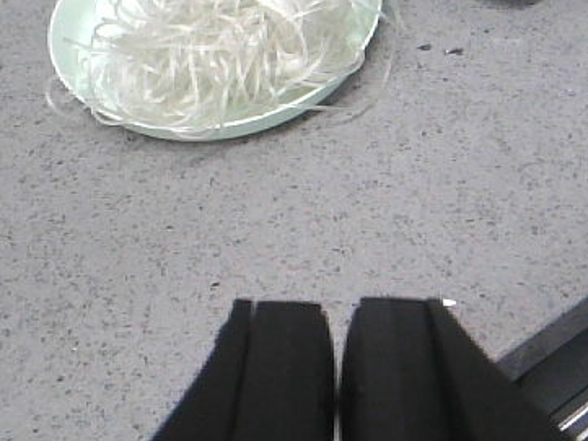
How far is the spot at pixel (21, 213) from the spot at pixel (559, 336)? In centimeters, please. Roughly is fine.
Approximately 26 centimeters.
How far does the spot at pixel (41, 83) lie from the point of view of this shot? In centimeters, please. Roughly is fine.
It's 45 centimeters away.
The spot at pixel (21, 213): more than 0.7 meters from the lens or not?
No.
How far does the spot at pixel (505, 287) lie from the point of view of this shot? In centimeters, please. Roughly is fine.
Around 34 centimeters.
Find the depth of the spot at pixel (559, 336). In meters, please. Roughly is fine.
Estimated at 0.34 meters.
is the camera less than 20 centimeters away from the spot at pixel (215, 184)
No.
